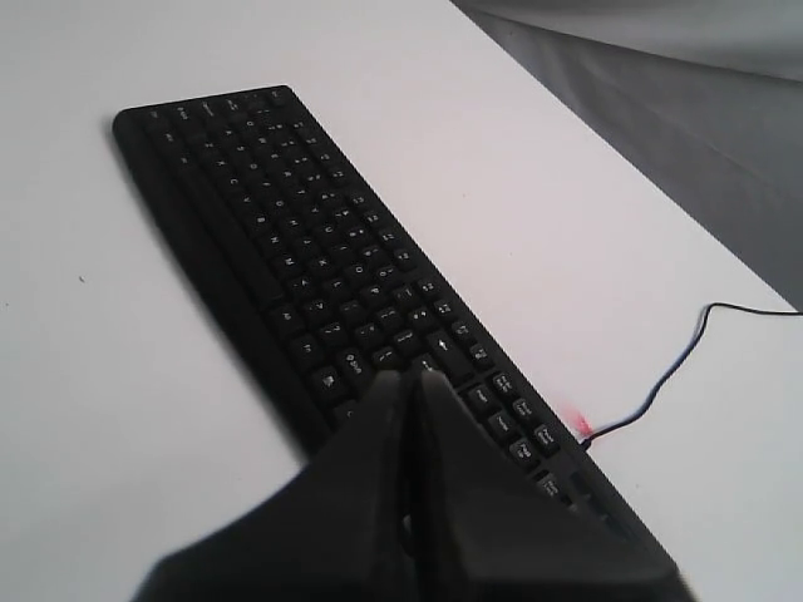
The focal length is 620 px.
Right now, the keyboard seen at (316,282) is twenty-seven centimetres from the gripper tips.
